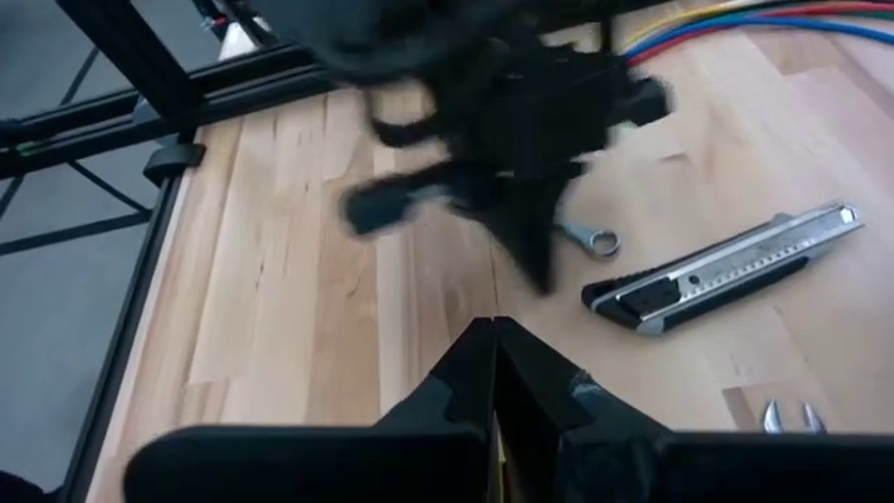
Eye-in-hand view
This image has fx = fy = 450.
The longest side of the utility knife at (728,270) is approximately 14.5 cm.
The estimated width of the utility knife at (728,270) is 3.1 cm.
